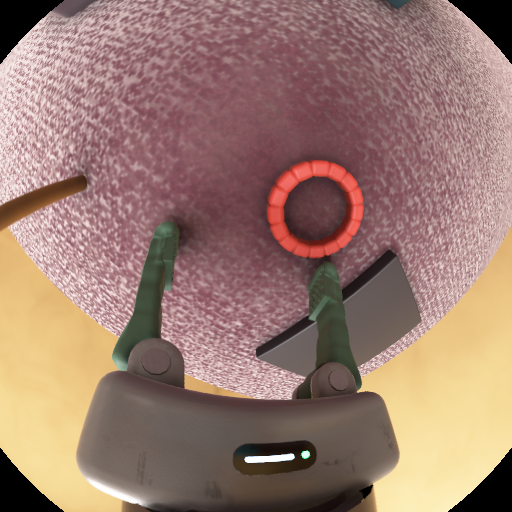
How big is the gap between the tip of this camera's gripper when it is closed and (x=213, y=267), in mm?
30

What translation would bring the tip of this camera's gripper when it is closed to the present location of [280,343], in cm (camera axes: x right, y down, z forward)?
(2.9, 8.4, 3.9)

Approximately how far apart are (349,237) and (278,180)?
0.062 meters

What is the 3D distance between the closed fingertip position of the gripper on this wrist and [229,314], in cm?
6.5

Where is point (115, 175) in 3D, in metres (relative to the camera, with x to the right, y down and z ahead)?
(-0.102, -0.059, 0.105)

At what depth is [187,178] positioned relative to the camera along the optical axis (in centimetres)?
11.2

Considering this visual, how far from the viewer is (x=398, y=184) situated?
11.4 cm

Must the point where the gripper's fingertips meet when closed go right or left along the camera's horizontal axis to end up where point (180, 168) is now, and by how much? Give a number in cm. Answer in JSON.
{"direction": "left", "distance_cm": 4.3}

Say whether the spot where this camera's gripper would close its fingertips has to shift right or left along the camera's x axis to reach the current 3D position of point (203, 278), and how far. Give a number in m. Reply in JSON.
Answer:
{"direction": "left", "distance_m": 0.037}

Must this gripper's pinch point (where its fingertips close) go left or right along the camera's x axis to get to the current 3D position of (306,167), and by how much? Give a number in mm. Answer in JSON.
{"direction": "right", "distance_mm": 34}

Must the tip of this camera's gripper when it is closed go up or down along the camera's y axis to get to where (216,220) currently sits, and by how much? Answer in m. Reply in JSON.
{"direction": "up", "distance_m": 0.026}

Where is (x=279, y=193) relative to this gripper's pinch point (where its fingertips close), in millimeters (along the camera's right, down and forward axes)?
(19, -38, -28)

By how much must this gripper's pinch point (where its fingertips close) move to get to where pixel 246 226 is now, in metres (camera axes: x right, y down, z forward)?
(-0.001, -0.022, -0.006)

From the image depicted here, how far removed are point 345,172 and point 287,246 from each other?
61 millimetres

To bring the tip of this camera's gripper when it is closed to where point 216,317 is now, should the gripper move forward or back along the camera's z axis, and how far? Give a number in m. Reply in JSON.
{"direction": "forward", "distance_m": 0.036}

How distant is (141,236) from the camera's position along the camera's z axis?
0.130 meters

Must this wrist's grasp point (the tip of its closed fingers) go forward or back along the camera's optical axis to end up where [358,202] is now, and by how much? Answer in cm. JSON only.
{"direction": "back", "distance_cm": 2.6}

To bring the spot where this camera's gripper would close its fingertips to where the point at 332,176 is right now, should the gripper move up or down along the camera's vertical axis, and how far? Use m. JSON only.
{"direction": "up", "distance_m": 0.050}

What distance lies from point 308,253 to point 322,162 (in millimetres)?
60

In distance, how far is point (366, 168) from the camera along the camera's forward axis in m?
0.110
